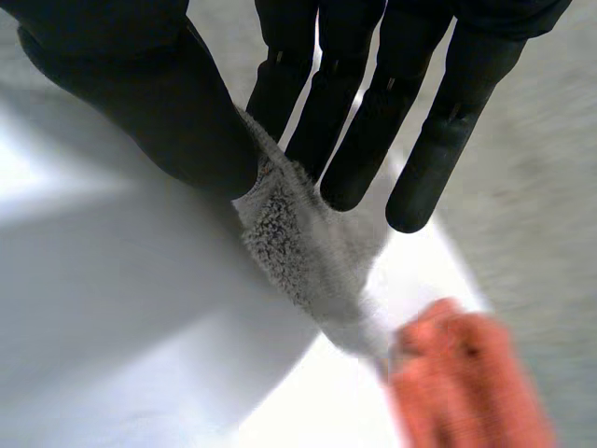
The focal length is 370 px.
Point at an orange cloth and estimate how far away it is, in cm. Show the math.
Location: (463, 392)
Opposite edges: (400, 417), (518, 363)
Size in pixels = √((518 - 400)² + (417 - 363)²) = 130 px
Physical size ≈ 9.6 cm
Depth = focal length × physical size / size in pixels = 370 × 9.6 / 130 = 27.3 cm
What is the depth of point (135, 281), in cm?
17.0
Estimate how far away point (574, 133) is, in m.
0.514
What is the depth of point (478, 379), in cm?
27.3
